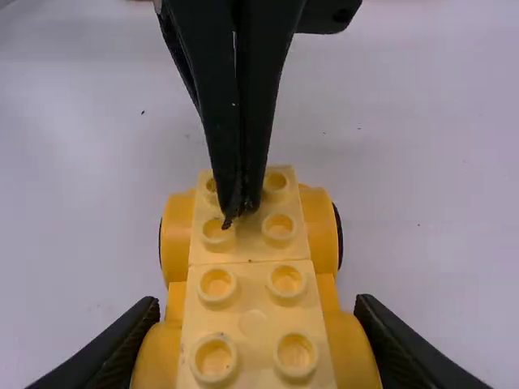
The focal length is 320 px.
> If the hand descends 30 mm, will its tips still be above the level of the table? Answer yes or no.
no
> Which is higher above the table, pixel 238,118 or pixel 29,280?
pixel 238,118
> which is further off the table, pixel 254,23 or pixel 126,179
pixel 254,23
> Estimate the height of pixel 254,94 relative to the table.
74 mm
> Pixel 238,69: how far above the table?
78 mm
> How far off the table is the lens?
112 mm
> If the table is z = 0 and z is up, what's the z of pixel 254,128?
67 mm
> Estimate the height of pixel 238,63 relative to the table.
79 mm
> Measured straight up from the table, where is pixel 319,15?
69 mm
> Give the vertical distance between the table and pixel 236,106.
72 mm
